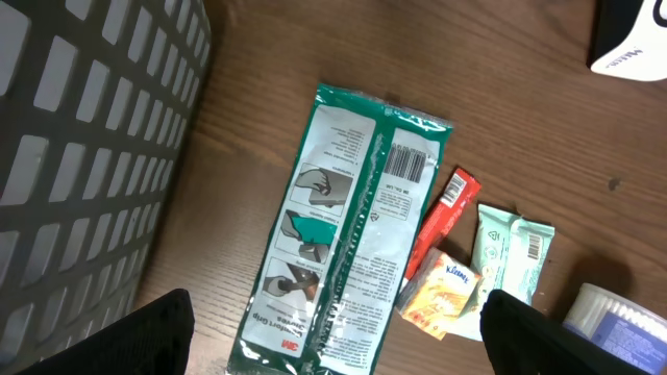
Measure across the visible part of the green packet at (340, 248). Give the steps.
True span ≈ 13.1 cm
Endpoints: (273, 226), (404, 269)
Span in pixels = sqrt((404 - 273)^2 + (269 - 226)^2) = 138 px
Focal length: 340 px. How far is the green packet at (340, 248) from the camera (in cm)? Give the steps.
Depth = focal length * true span / span in pixels = 340 * 13.1 / 138 = 32.3 cm
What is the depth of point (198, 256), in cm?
33.0
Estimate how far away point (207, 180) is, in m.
0.33
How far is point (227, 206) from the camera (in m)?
0.33
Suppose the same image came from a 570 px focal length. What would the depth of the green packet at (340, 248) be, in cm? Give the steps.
Depth = focal length * true span / span in pixels = 570 * 13.1 / 138 = 54.1 cm
